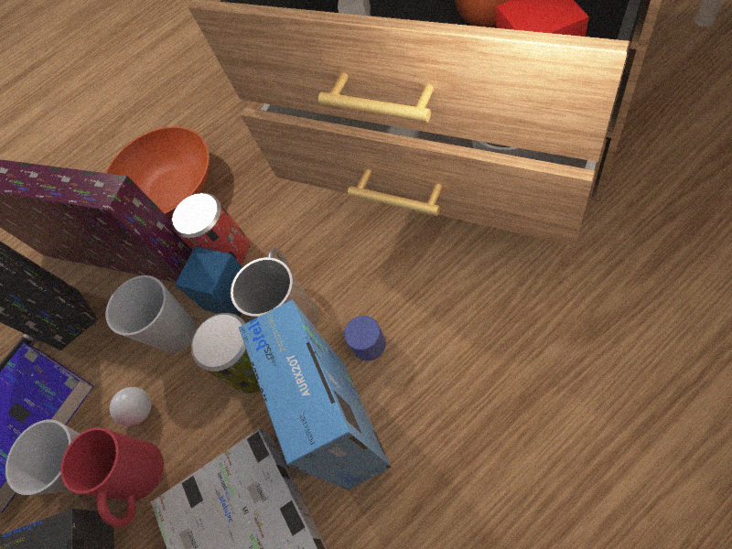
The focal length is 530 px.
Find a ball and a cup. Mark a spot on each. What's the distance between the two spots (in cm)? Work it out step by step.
Ball: pixel (130, 406), depth ~ 68.8 cm
Cup: pixel (38, 458), depth ~ 68.1 cm
Difference across the image ~ 13.2 cm
Depth difference = 68.8 - 68.1 = 0.7 cm
Total distance = sqrt(difference across the image**2 + depth difference**2) = sqrt(13.2**2 + 0.7**2) = 13.2 cm
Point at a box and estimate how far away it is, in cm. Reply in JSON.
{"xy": [312, 400], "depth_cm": 46.4}
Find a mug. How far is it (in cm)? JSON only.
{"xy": [270, 288], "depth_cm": 73.2}
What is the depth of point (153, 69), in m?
1.083
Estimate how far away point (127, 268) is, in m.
0.829
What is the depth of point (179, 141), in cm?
92.5
